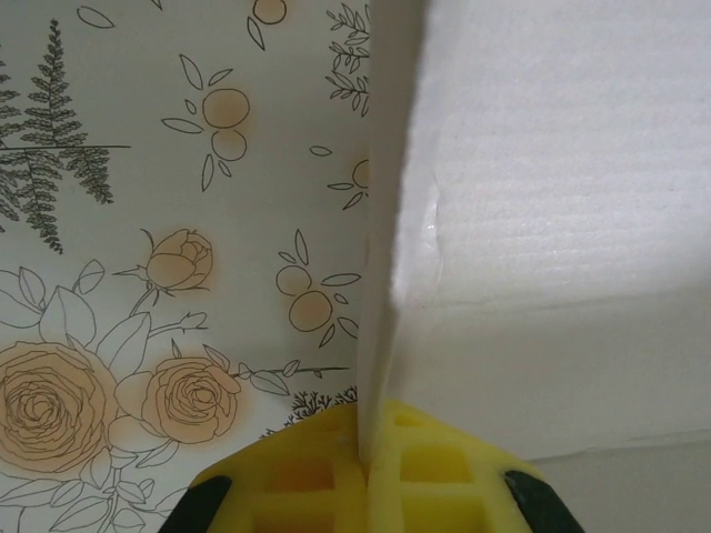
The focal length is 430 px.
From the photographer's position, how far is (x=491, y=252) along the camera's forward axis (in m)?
0.118

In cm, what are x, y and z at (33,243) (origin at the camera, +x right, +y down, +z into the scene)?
(-9.0, -0.6, 11.8)

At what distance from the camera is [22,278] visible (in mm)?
119

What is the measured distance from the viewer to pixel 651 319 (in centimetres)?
12.4

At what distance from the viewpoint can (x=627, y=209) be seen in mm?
118

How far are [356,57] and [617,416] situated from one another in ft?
0.425

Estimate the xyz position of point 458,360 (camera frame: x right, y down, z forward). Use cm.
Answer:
(2.8, 2.6, 12.2)

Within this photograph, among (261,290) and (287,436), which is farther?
(261,290)

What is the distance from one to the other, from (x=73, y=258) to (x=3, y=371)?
3.8cm

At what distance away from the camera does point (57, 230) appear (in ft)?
0.389

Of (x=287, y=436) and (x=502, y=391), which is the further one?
(x=502, y=391)

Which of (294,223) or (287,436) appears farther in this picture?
(294,223)

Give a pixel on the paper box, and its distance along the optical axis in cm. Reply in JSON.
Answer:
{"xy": [554, 168], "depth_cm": 11.5}

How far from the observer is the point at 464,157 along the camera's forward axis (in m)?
0.113

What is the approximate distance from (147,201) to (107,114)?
0.026 metres

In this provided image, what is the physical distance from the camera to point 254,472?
6.5cm

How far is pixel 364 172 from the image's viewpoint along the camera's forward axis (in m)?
0.123

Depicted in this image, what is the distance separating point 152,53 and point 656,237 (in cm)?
14.8
